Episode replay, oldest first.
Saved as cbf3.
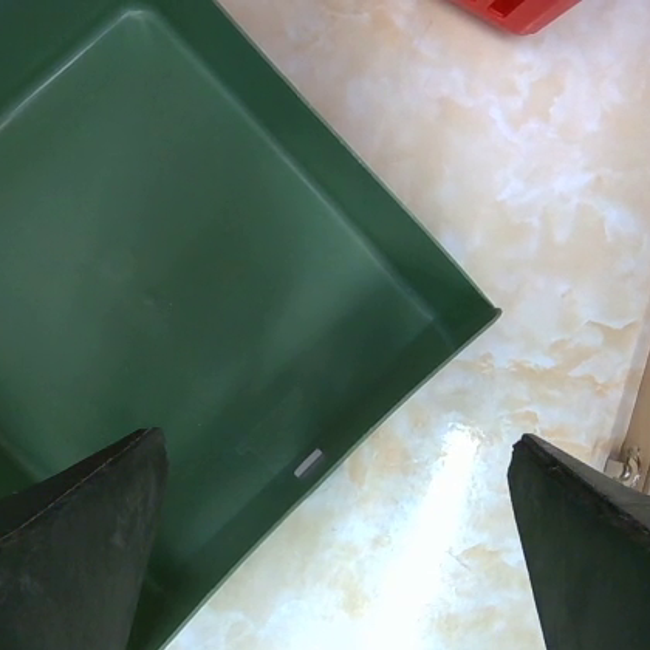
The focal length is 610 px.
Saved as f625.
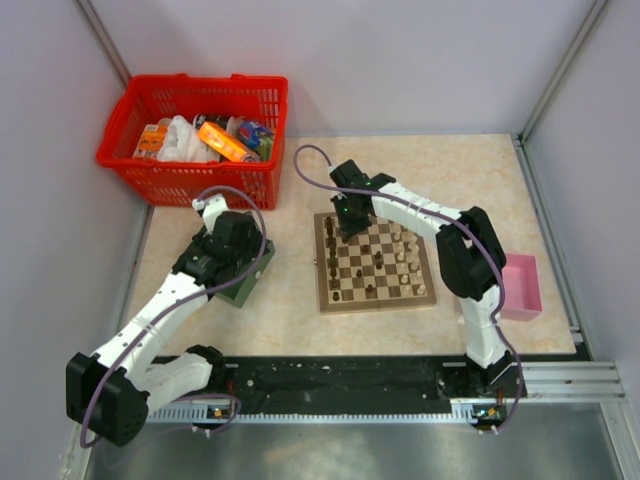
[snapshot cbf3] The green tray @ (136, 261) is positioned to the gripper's left.
